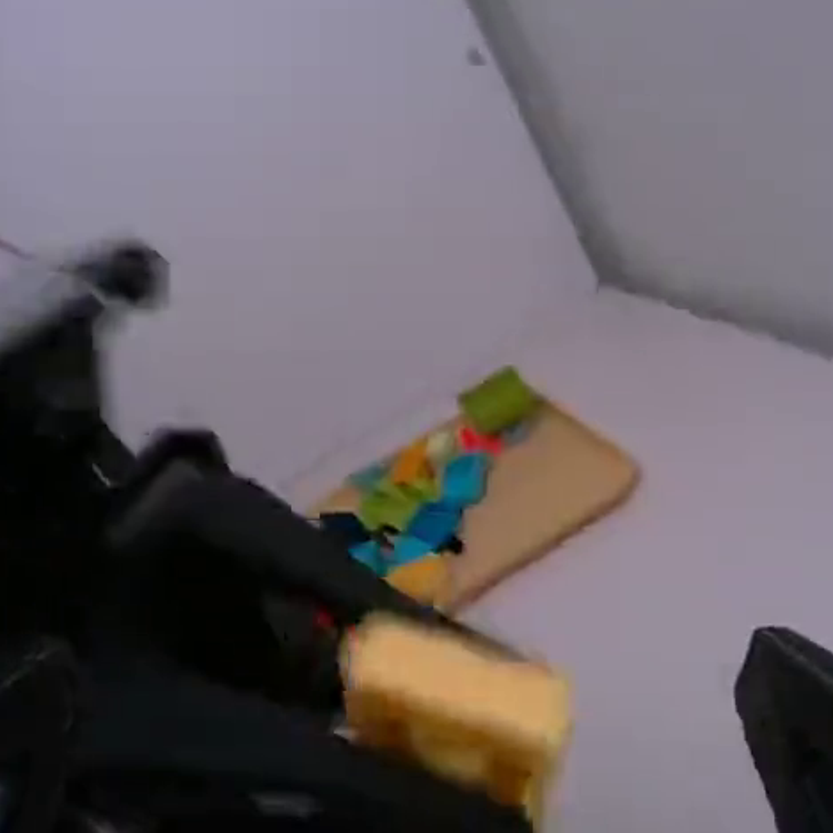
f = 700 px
How wide does the green block seen at (498, 402) measure? I need it in cm.
Answer: Approximately 6.1 cm.
